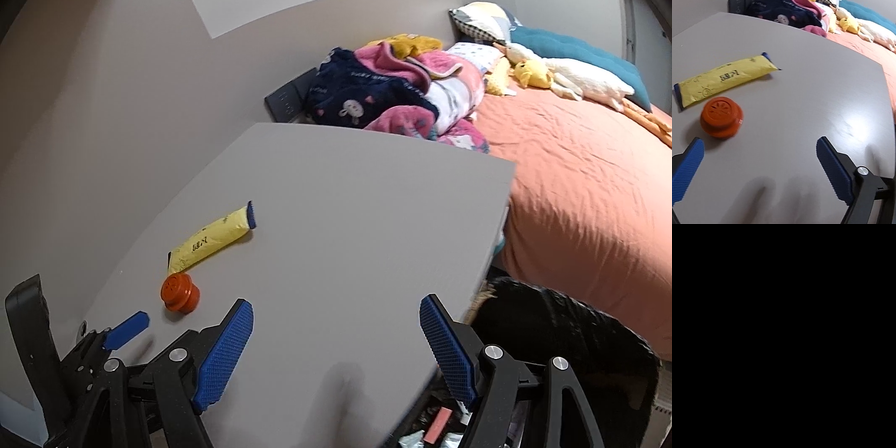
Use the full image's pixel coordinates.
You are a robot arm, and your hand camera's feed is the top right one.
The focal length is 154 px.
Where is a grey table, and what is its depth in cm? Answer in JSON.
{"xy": [798, 92], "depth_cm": 21.2}
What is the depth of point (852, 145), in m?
0.162
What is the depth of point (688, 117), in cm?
17.3
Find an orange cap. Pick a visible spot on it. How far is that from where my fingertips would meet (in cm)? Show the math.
Where the fingertips would meet: at (761, 141), depth: about 13.1 cm
Orange cap: at (721, 121), depth: about 13.8 cm
Ahead = object depth - fingertip depth = 13.8 - 13.1 = 0.7 cm
Right of the fingertips: about -3.7 cm
Down from the fingertips: about -1.6 cm
Distance = sqrt(ahead^2 + right^2 + down^2) = sqrt(0.7^2 + (-3.7)^2 + (-1.6)^2) = 4.1 cm
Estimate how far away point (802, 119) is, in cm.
18.4
